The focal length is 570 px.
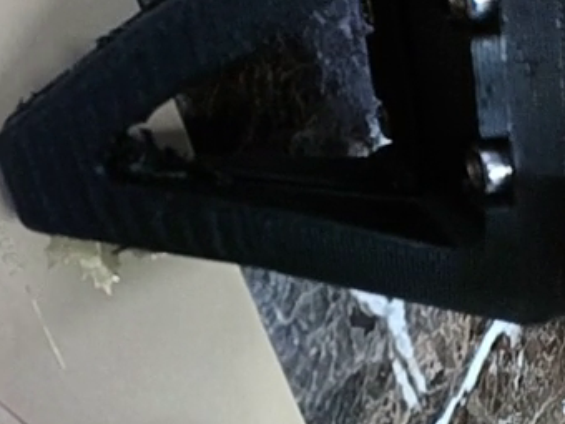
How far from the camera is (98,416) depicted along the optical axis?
0.084m

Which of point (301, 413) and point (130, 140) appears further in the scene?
point (301, 413)

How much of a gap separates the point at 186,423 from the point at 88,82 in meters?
0.060

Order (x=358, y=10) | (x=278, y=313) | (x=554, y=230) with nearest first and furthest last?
(x=554, y=230) → (x=278, y=313) → (x=358, y=10)

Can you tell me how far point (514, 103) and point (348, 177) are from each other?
0.033m

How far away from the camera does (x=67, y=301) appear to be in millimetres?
83

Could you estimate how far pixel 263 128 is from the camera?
0.375 feet

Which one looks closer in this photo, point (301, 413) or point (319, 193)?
point (319, 193)

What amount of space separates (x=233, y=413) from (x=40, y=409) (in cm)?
3.6

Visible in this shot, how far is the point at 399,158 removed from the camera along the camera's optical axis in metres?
0.092

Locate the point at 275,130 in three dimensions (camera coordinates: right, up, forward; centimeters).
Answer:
(-0.1, 1.7, 11.6)

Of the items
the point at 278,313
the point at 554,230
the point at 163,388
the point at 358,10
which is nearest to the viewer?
the point at 554,230

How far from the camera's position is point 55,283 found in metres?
0.082

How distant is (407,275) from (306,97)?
6.2 centimetres

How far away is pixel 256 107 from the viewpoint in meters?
0.114

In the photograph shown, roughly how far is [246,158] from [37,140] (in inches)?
1.27

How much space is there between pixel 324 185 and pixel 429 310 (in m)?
0.076

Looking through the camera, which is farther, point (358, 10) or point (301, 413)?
point (358, 10)

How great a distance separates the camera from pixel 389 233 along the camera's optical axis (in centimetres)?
7.1

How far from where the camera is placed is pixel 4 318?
0.076m

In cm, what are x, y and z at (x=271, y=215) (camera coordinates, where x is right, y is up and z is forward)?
(-0.1, 0.0, 7.2)

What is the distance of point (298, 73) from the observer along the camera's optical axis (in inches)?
4.83

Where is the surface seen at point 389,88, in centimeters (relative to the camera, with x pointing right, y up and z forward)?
(1.7, 1.9, 8.8)
